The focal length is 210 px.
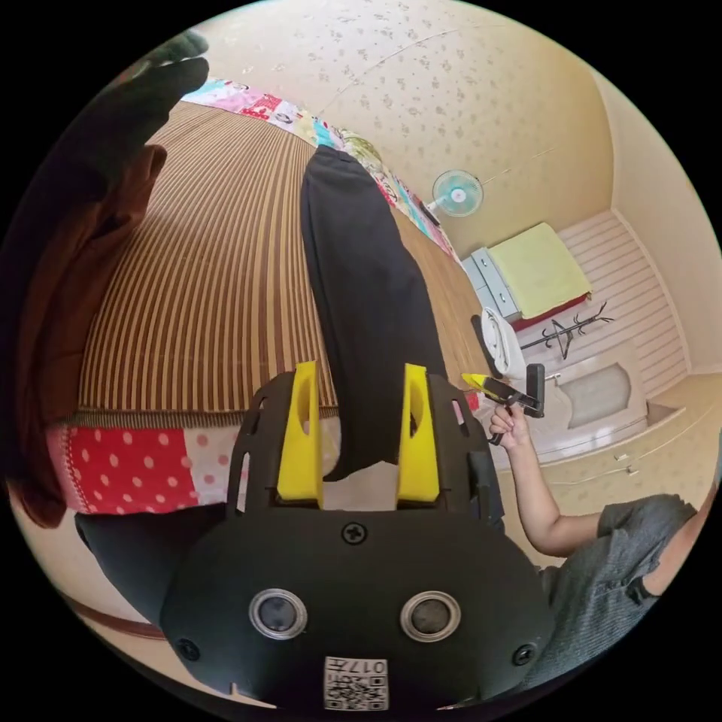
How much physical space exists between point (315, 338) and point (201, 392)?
0.146 metres

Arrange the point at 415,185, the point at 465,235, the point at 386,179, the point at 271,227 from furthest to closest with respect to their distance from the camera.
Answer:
1. the point at 465,235
2. the point at 415,185
3. the point at 386,179
4. the point at 271,227

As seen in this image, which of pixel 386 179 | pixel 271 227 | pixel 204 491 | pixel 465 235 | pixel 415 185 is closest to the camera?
pixel 204 491

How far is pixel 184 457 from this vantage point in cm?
13.1

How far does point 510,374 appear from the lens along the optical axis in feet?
2.892

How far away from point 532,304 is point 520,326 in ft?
1.149

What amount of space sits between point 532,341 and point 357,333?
9.298 feet

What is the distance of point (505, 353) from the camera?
883 mm

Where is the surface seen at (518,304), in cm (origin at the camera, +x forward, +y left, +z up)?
(201.8, -177.8, 74.4)

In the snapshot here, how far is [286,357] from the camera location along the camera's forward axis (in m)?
0.224

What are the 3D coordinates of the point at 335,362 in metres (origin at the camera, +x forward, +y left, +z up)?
(0.266, 0.038, 0.008)

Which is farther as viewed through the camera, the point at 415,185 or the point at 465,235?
the point at 465,235

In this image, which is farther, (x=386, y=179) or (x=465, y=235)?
(x=465, y=235)

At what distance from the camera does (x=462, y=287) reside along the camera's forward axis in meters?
1.114

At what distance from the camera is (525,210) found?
1.632m

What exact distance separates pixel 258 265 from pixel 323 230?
151 millimetres

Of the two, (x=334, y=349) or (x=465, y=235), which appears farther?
(x=465, y=235)

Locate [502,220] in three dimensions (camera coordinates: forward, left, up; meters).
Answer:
(1.823, -1.626, 1.743)

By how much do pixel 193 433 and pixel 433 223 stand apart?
1.932 metres

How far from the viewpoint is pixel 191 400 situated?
14.6 cm

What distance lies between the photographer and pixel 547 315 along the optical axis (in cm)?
194.3

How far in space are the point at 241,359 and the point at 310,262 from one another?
0.614 ft

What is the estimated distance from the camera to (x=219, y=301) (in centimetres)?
19.0
